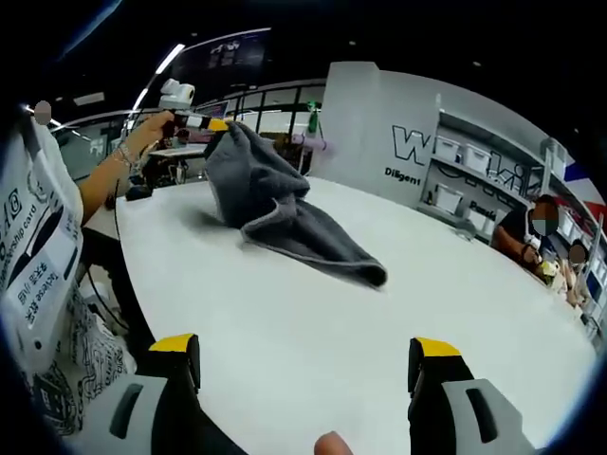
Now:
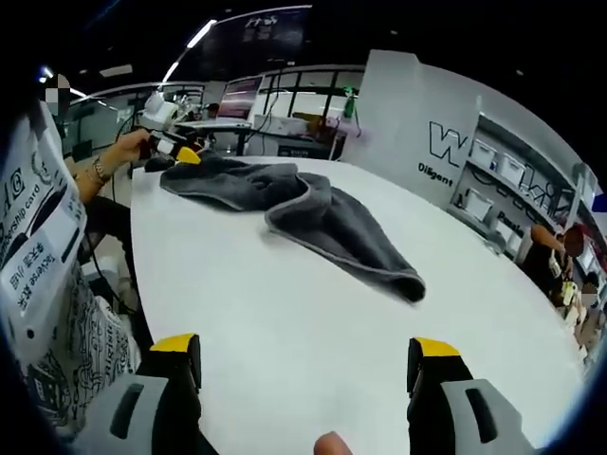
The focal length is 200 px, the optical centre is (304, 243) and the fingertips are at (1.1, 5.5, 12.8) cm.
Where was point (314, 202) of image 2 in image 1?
[283, 216]
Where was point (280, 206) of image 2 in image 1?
[253, 222]
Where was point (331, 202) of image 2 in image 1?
[296, 213]
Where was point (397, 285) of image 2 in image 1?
[362, 274]
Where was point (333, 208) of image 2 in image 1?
[298, 218]
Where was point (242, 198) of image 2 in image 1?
[221, 215]
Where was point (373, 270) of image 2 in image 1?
[336, 263]
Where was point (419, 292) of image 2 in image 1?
[381, 277]
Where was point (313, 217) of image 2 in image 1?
[282, 228]
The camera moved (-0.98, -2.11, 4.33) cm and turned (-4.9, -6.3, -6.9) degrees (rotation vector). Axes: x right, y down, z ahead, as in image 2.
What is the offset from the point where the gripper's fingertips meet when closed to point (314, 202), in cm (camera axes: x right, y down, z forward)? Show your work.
Same point in image 1: (283, 216)
Lens distortion: small
With the camera's turn undone = (283, 216) rotated by (4.9, 6.3, 6.9) degrees = (309, 197)
Shift in x = 309 − 314 = -5 px, too small to triangulate
Depth by eye ≈ 26.8 cm
Right of the camera = (x − centre x) × depth / focal length = (314 − 304) × 26.8 / 200 = 1.3 cm
Down from the camera = (y − centre y) × depth / focal length = (202 − 243) × 26.8 / 200 = -5.5 cm
From the fingertips = (right, down, depth) − fingertips = (1.3, -5.5, 26.8) − (1.1, 5.5, 12.8) = (0.2, -11.0, 14.0) cm
Would closing now pinch that exact spot? no
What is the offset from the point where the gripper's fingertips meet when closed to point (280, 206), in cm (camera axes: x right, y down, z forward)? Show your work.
Same point in image 1: (253, 222)
Lens distortion: small
With the camera's turn undone = (253, 222) rotated by (4.9, 6.3, 6.9) degrees = (279, 201)
Shift in y = 201 − 206 = -5 px, too small to triangulate
Depth by eye ≈ 25.5 cm
Right of the camera ≈ -3.2 cm
Down from the camera ≈ -4.8 cm
From the fingertips = (right, down, depth) − fingertips = (-3.2, -4.8, 25.5) − (1.1, 5.5, 12.8) = (-4.3, -10.3, 12.7) cm
Would closing now pinch that exact spot? no
